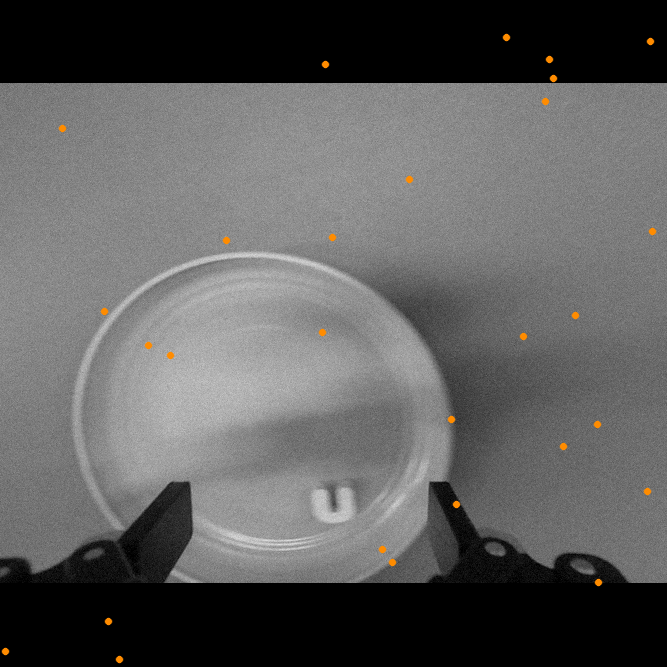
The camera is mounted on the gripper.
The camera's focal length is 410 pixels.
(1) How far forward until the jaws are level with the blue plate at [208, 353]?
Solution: 62mm
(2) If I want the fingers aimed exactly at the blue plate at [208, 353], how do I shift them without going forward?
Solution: left by 60mm, up by 48mm
